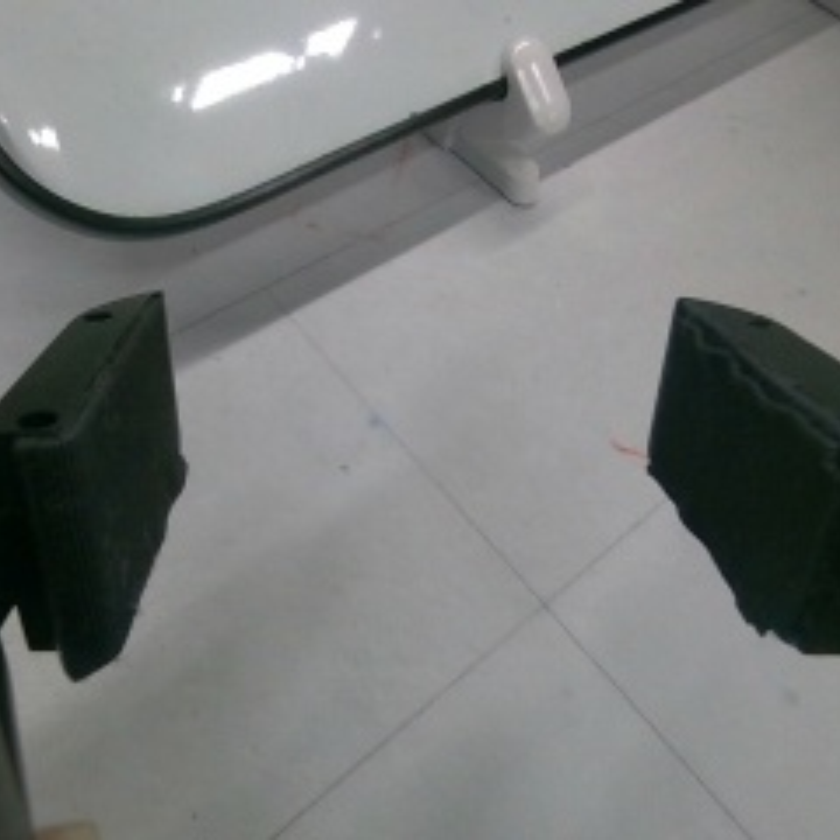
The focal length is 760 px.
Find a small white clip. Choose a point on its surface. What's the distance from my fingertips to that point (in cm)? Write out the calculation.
Where the fingertips would meet: at (404, 387), depth: about 10.8 cm
Small white clip: at (498, 134), depth: about 18.7 cm
Ahead = object depth - fingertip depth = 18.7 - 10.8 = 7.9 cm
Right of the fingertips: about 2.7 cm
Down from the fingertips: about -6.6 cm
Straight-line distance = sqrt(ahead^2 + right^2 + down^2) = sqrt(7.9^2 + 2.7^2 + (-6.6)^2) = 10.6 cm
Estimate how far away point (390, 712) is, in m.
0.129
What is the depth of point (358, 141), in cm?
15.9
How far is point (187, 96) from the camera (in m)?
0.141
